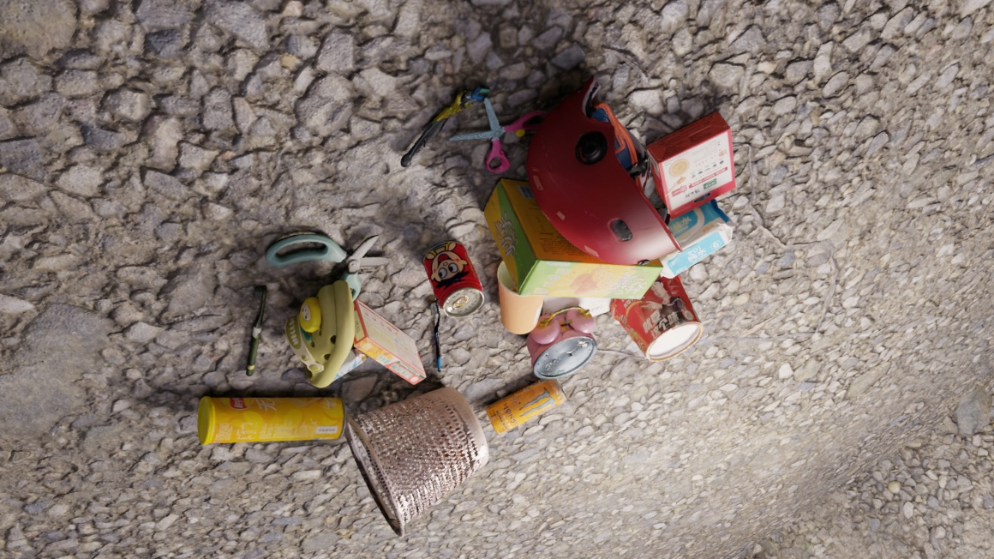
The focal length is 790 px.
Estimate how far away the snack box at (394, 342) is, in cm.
117.0
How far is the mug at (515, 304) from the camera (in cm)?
121.0
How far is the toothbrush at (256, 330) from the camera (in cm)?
110.5
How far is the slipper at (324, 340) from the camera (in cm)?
107.5
